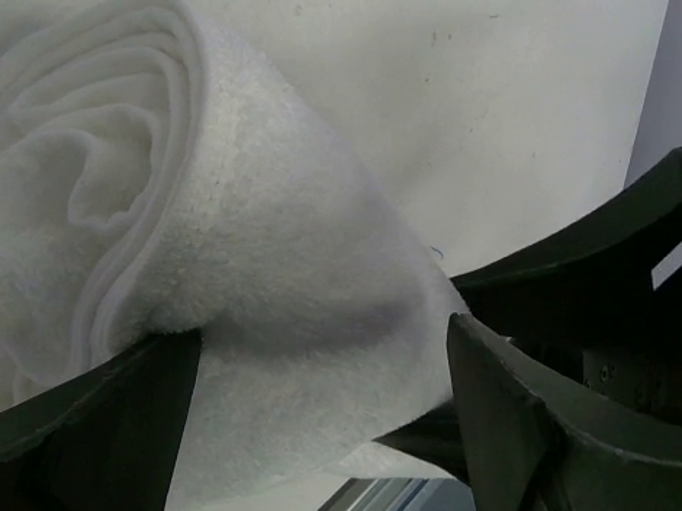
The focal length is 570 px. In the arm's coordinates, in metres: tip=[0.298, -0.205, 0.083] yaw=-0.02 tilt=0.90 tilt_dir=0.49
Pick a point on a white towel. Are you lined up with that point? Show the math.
White towel: pixel (132, 179)
Spot straight below the gripper: (322, 320)
Error right in the image ≈ -0.033 m
Error up in the image ≈ 0.041 m
Image right, in the arm's axes = (cos(yaw), sin(yaw)) = (cos(-0.02), sin(-0.02)) = (1.000, -0.020)
Image up, in the arm's axes = (-sin(yaw), cos(yaw)) = (0.020, 1.000)
Move = error right * image right + error up * image up = -0.033 * (1.000, -0.020) + 0.041 * (0.020, 1.000) = (-0.032, 0.042) m
New position = tip + move = (0.298, -0.205) + (-0.032, 0.042) = (0.266, -0.163) m
Distance to move = sqrt((-0.032)^2 + 0.042^2) = 0.053 m
Lined up (within 0.02 m)? 0.053 >= 0.02, so no
